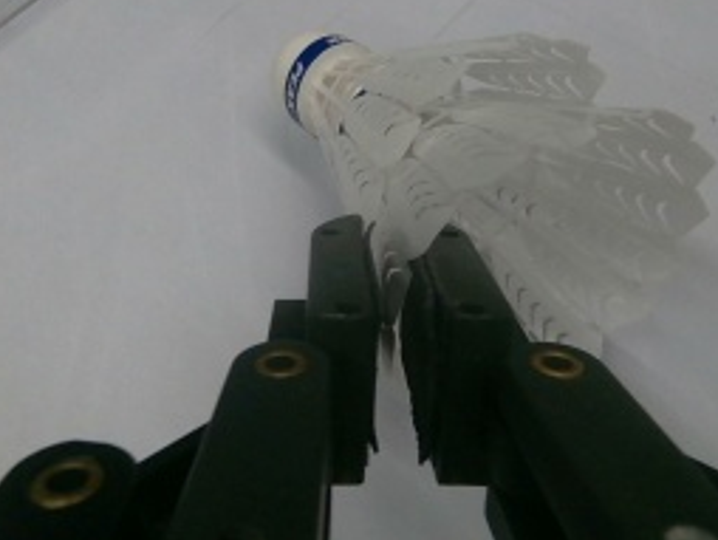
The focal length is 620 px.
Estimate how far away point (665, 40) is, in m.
0.172
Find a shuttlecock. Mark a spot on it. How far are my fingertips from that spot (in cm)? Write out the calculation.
Where the fingertips would meet: at (383, 290), depth ≈ 11.2 cm
Shuttlecock: at (487, 162), depth ≈ 11.3 cm
Ahead = object depth - fingertip depth = 11.3 - 11.2 = 0.1 cm
Right of the fingertips ≈ 1.9 cm
Down from the fingertips ≈ -2.3 cm
Total distance = √(ahead² + right² + down²) = √(0.1² + 1.9² + (-2.3)²) = 3.0 cm
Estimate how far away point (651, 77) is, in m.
0.167
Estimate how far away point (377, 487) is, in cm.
13.1
